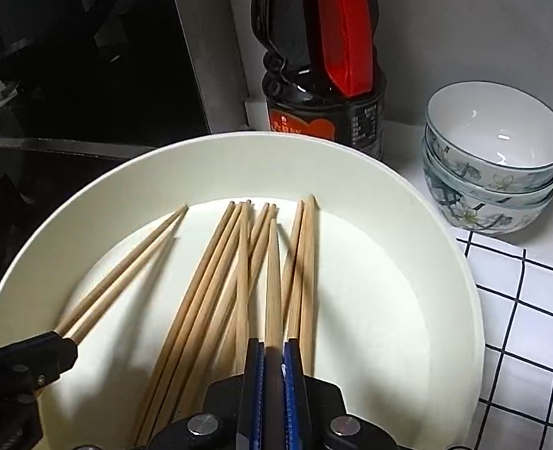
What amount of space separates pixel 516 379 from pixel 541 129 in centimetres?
18.3

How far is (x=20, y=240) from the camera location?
13.51 inches

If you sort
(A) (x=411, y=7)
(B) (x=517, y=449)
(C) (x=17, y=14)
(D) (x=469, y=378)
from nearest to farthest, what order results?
(D) (x=469, y=378)
(B) (x=517, y=449)
(A) (x=411, y=7)
(C) (x=17, y=14)

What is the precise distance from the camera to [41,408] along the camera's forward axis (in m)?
0.194

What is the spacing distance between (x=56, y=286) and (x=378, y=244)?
242 millimetres

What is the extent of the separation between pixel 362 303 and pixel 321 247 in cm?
5.3

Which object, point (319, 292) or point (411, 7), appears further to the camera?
point (411, 7)

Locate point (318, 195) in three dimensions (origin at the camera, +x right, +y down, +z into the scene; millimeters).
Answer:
(31, -22, 280)

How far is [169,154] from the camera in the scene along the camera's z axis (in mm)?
280

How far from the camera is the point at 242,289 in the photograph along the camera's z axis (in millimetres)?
236

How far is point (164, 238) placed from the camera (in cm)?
29.0

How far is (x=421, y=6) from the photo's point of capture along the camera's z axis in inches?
10.51

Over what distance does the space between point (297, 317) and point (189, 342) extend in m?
0.068

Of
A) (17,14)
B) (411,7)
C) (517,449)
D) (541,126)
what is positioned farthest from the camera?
(17,14)

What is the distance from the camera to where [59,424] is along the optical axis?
18.6 centimetres

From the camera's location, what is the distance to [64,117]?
0.455 meters

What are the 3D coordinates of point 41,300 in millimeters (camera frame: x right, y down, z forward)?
(-174, 51, 234)

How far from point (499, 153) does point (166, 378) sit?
276mm

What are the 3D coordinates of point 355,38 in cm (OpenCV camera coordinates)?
(5.2, -12.5, 22.3)

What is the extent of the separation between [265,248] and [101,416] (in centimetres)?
16.1

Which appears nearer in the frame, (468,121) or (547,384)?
(547,384)

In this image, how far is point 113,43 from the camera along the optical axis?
330 millimetres
